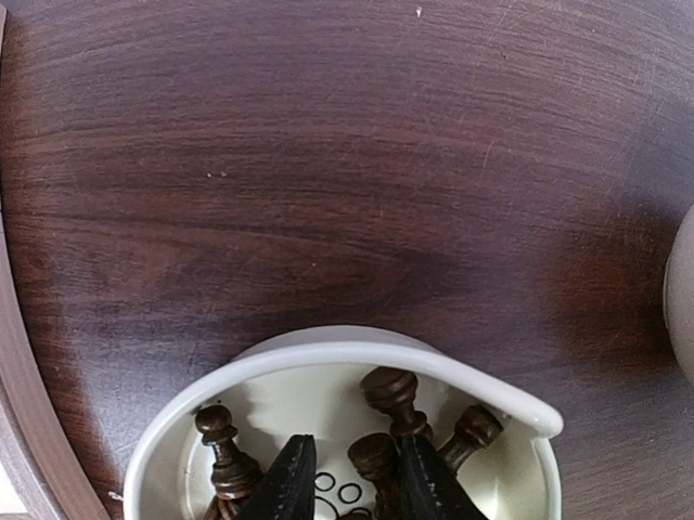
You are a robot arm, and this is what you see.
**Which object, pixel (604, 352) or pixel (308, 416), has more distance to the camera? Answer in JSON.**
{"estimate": "pixel (604, 352)"}

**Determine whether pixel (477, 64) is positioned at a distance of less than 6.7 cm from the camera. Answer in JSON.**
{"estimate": false}

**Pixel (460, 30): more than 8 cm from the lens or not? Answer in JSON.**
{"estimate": true}

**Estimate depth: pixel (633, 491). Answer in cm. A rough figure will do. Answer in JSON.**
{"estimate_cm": 12}

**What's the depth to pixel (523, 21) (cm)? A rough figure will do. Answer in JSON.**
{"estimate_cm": 13}

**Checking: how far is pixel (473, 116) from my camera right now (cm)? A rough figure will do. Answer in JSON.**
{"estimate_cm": 12}

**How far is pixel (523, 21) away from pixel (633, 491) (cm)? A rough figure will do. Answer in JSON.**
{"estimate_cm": 23}

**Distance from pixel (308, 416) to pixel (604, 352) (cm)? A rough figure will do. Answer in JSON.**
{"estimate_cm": 12}

